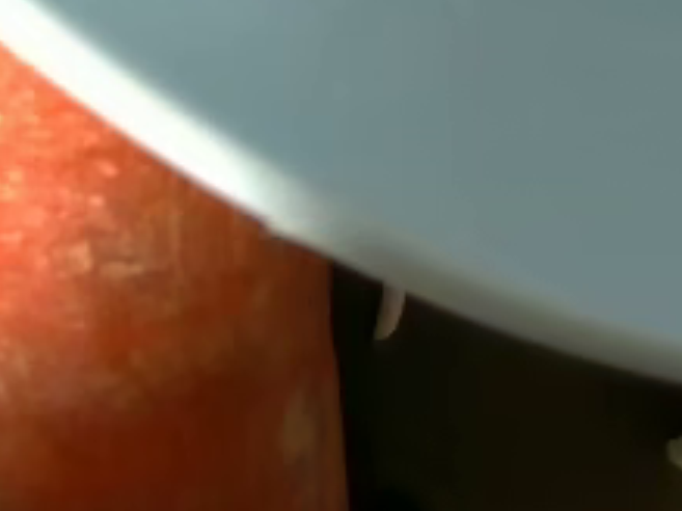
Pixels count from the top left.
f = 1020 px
1. Does the point at (356, 328) lie beyond 46 millimetres of the camera? Answer yes or no.
Yes
2. Kindly provide the distance between the point at (151, 450) and the point at (129, 490). (Unit: millimetres)
Approximately 4 millimetres.
3. For this image, determine the depth of the point at (487, 500). (Unit: millimetres)
It's about 104 millimetres away.
4. By what amount is the point at (462, 334) deeper than the point at (151, 450) in millimetres?
By about 26 millimetres.
5. Which object, the point at (443, 353) or the point at (235, 437), has more distance to the camera?
My answer is the point at (443, 353).
6. what is distance between the point at (356, 328) and the point at (462, 334)
(Unit: millimetres)
Close to 10 millimetres.
7. Tell me the distance from the camera to the point at (129, 490). (Unit: millimetres)
The depth is 69 millimetres.
